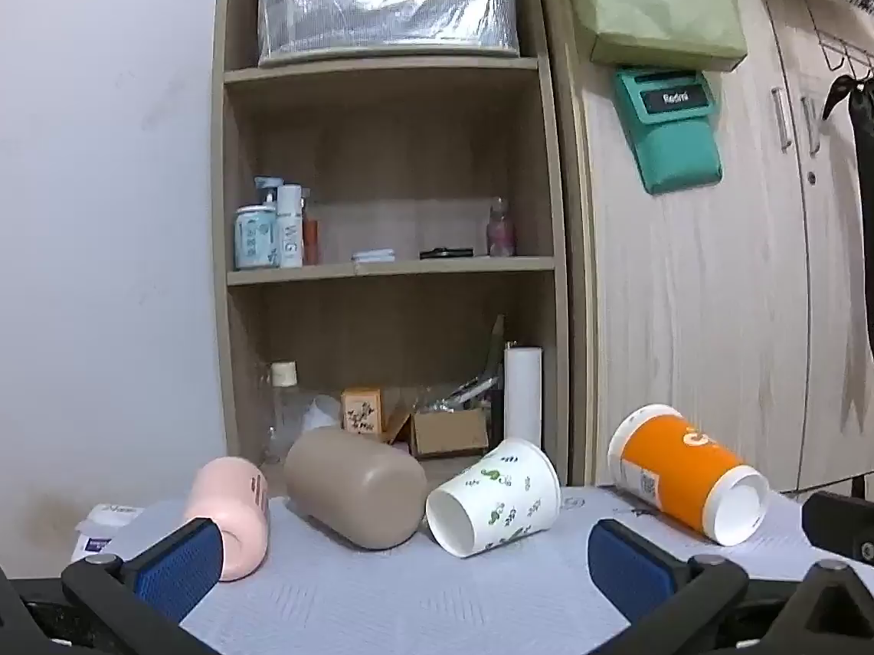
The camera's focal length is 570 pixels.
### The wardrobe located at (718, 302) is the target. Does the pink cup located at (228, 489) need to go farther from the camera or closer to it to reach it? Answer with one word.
Farther.

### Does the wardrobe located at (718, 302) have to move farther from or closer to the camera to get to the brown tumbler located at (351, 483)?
Closer.

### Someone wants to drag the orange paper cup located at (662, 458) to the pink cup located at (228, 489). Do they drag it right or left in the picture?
Left.

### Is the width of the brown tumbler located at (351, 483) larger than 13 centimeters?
No.

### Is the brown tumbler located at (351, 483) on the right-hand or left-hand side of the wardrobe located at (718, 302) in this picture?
Left.

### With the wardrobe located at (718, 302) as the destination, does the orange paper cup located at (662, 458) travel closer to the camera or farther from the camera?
Farther.

